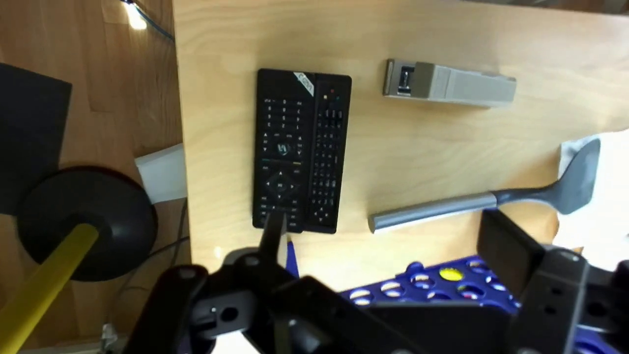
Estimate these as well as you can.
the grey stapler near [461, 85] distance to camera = 13.4 inches.
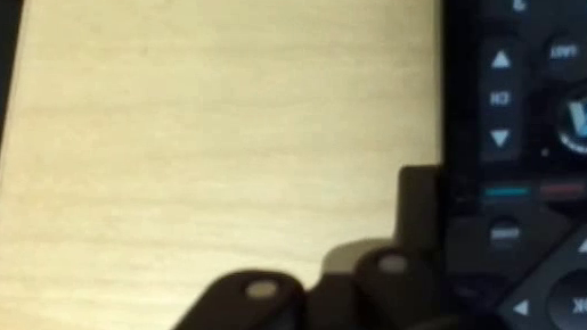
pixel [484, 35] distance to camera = 5.6 inches.
